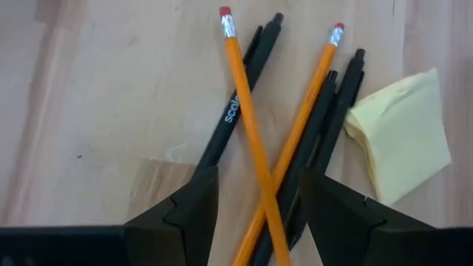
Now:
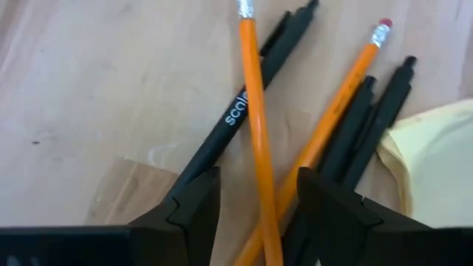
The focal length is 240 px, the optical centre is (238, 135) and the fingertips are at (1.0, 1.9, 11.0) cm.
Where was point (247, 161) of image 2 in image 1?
[245, 150]
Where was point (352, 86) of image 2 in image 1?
[319, 81]
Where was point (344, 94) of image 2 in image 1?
[313, 87]
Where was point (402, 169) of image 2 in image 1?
[364, 138]
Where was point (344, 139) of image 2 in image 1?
[317, 121]
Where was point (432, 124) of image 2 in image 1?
[382, 99]
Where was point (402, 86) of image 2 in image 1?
[356, 74]
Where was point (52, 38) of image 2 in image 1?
[78, 70]
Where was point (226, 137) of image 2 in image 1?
[227, 133]
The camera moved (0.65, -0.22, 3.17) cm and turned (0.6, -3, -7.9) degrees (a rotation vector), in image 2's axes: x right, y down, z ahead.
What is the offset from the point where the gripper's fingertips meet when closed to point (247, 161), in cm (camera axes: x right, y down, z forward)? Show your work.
In image 1: (245, 150)
Lens distortion: small, but there's too little parallax to triangulate reliably
Depth by eye ≈ 11.5 cm
Right of the camera = (x - centre x) · depth / focal length = (247 - 238) · 11.5 / 240 = 0.4 cm
Down from the camera = (y - centre y) · depth / focal length = (161 - 135) · 11.5 / 240 = 1.2 cm
Offset = (right, down, depth) - fingertips = (0.4, 1.2, 11.5) - (1.0, 1.9, 11.0) = (-0.6, -0.7, 0.5) cm
Between the fingers? maybe
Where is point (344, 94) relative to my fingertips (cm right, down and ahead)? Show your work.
In image 1: (313, 87)
Lens distortion: small
Corrected for the turn = (313, 87) rotated by (-0.6, 3, 7.9) degrees = (333, 101)
Disparity in x = 333 - 344 = -11 px
Pixels from centre = 333 - 238 = 95 px
Depth = (focal length · move right - pixels from centre · move ahead) / disparity = (240 · 0.65 - 95 · 3.17) / (-11) = (156 - 301.15) / (-11) = -145.15 / (-11) = 13.2 cm
Right of the camera = (x - centre x) · depth / focal length = (344 - 238) · 13.2 / 240 = 5.8 cm
Down from the camera = (y - centre y) · depth / focal length = (94 - 135) · 13.2 / 240 = -2.3 cm
Offset = (right, down, depth) - fingertips = (5.8, -2.3, 13.2) - (1.0, 1.9, 11.0) = (4.8, -4.2, 2.2) cm
Between the fingers? no
